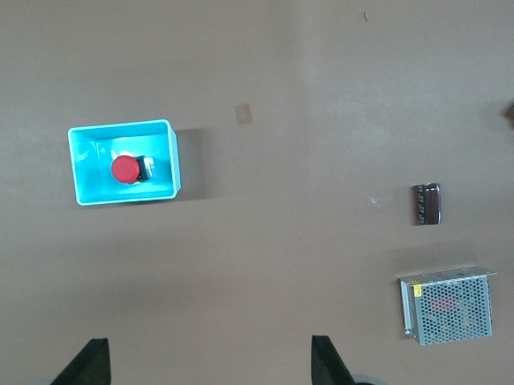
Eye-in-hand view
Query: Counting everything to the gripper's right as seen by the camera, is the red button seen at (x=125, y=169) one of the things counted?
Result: No
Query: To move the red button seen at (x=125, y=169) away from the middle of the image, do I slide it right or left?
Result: Left
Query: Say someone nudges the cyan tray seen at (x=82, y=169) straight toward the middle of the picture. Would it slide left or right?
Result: Right
